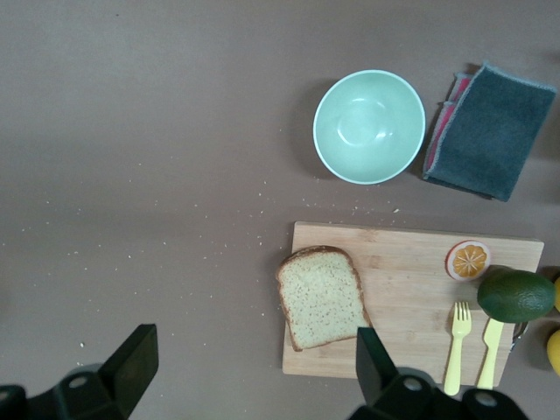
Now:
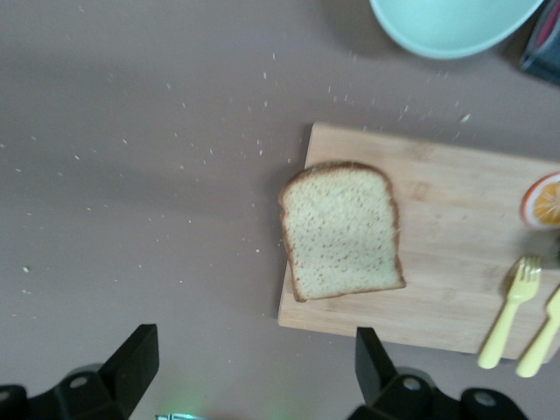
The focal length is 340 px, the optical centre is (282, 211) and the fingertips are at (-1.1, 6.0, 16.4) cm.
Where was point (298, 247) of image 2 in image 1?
[293, 309]
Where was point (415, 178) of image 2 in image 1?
[368, 253]
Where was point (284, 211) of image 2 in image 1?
[280, 284]
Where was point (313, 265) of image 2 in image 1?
[304, 322]
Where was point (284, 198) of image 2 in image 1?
[279, 275]
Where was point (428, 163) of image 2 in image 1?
[376, 242]
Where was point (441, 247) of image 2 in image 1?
[396, 300]
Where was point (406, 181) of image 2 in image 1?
[363, 255]
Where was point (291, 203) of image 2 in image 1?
[285, 278]
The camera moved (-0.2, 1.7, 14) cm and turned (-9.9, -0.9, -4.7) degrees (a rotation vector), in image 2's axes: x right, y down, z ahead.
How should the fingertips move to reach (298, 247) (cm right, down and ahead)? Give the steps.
In image 1: (293, 309)
Lens distortion: small
Without the rotation = (293, 309) rotated by (9.9, 0.9, 4.7) degrees = (292, 249)
Shift in x = 292 - 298 = -6 px, too small to triangulate
Estimated depth: about 32.7 cm
Right of the camera = (x - centre x) * depth / focal length = (298 - 282) * 32.7 / 340 = 1.5 cm
Down from the camera = (y - centre y) * depth / focal length = (247 - 211) * 32.7 / 340 = 3.5 cm
From the fingertips = (right, down, depth) - fingertips = (1.5, 3.5, 32.7) - (-1.1, 6.0, 16.4) = (2.6, -2.5, 16.3) cm
Would the fingertips close on that exact spot? no
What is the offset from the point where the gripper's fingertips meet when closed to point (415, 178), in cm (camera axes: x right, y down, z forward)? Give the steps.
In image 1: (368, 253)
Lens distortion: small
Without the rotation = (368, 253) rotated by (9.9, 0.9, 4.7) degrees = (372, 201)
Shift in x = 372 - 415 = -43 px
Pixels from centre = 372 - 282 = 90 px
Depth = (focal length * move right - pixels from centre * move ahead) / shift = (340 * (-0.2) - 90 * 14) / (-43) = (-68 - 1260) / (-43) = -1328 / (-43) = 30.9 cm
Right of the camera: about 12.2 cm
Down from the camera: about -3.1 cm
From the fingertips = (right, down, depth) - fingertips = (12.2, -3.1, 30.9) - (-1.1, 6.0, 16.4) = (13.3, -9.1, 14.5) cm
Would the fingertips close on that exact spot? no
